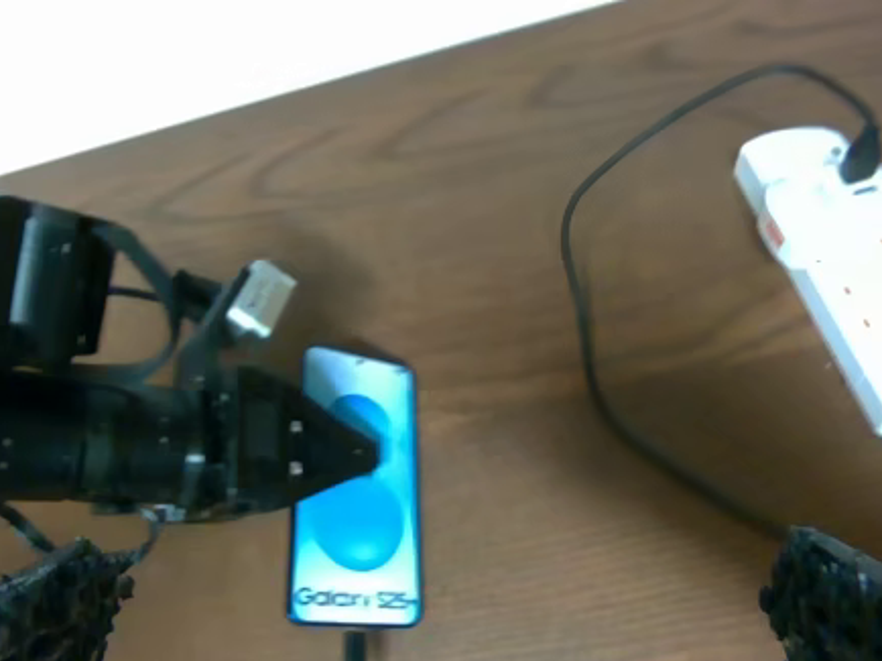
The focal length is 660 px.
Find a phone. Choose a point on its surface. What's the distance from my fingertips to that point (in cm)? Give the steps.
Where the fingertips would meet: pixel (425, 605), depth ≈ 9.5 cm
Phone: pixel (354, 562), depth ≈ 35.0 cm
Ahead = object depth - fingertip depth = 35.0 - 9.5 = 25.5 cm
Right of the fingertips ≈ -3.8 cm
Down from the fingertips ≈ 7.1 cm
Straight-line distance = sqrt(ahead^2 + right^2 + down^2) = sqrt(25.5^2 + (-3.8)^2 + 7.1^2) = 26.7 cm
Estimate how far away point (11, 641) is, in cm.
7.1
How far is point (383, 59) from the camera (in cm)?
55.7
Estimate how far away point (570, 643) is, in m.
0.337
